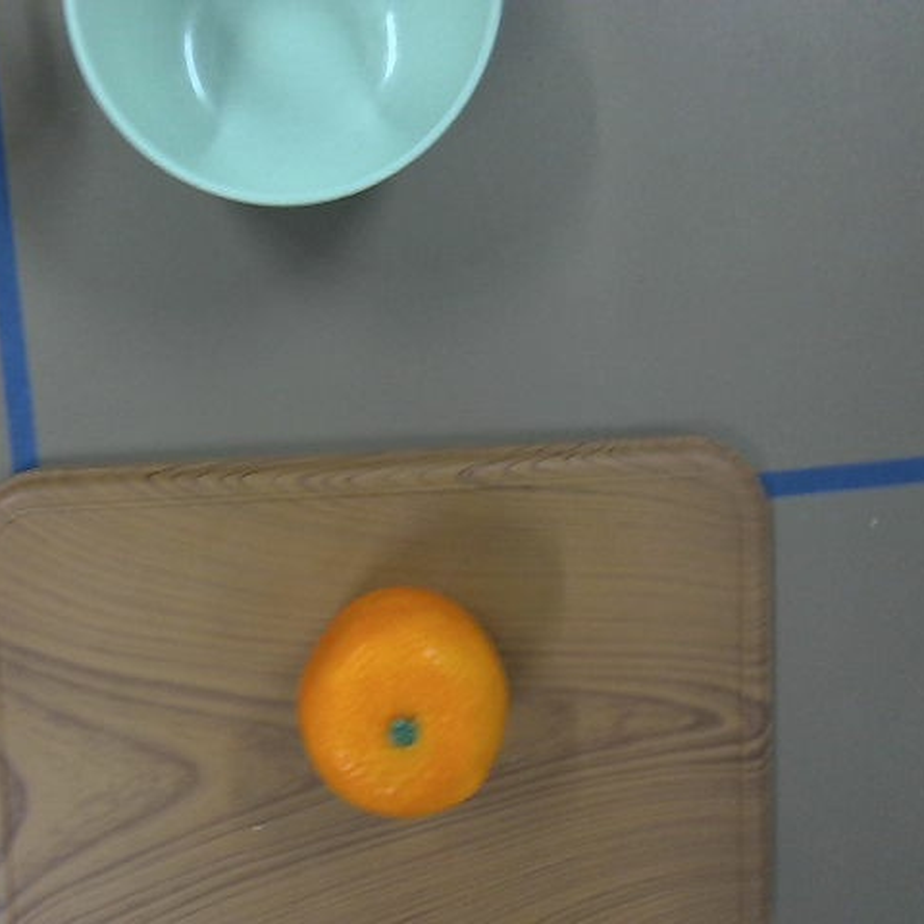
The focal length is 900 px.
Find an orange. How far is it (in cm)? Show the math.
Pixel: (403, 692)
Edge pixels: (356, 802), (455, 603)
Apparent size = √((455 − 356)² + (802 − 603)²) = 222 px
Physical size ≈ 6.5 cm
Distance from the camera = focal length × physical size / apparent size = 900 × 6.5 / 222 = 26.4 cm
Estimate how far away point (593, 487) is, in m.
0.275
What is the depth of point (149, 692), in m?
0.277
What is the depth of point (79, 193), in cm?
27.7
